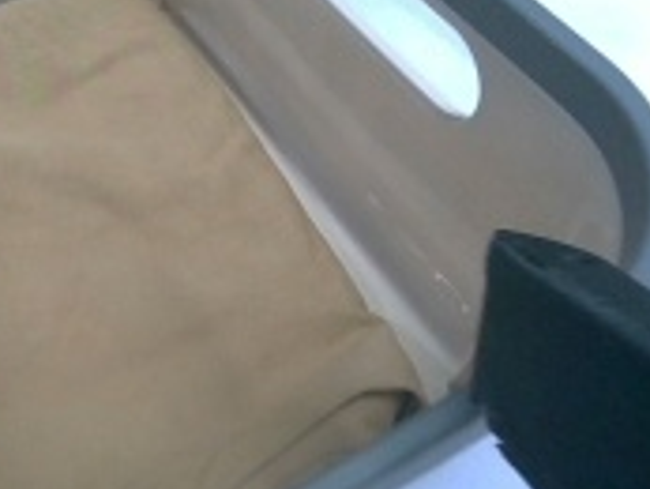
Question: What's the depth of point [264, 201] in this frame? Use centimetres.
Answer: 21.5 cm

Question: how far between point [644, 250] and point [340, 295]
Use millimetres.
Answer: 85 mm

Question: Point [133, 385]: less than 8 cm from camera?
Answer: no

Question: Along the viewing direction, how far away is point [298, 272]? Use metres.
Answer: 0.207 m

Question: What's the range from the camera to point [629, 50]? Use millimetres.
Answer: 277 mm

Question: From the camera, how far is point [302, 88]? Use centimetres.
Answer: 23.1 cm

